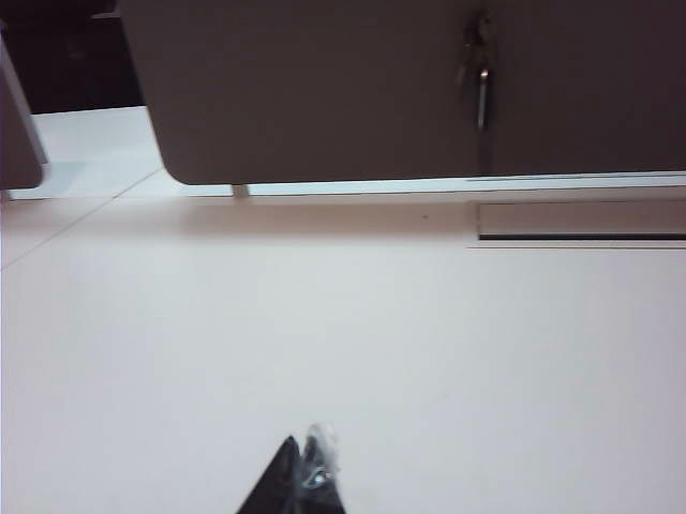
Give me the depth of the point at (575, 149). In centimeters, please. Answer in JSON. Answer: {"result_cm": 55.1}
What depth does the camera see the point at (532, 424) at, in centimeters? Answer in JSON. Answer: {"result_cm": 28.8}
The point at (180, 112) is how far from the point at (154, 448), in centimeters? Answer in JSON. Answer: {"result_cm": 45.1}
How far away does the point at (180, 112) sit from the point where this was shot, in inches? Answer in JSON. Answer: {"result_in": 24.6}
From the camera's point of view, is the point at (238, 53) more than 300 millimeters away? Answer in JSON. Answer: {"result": true}
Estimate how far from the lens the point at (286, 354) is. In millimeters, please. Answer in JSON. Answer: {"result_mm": 367}
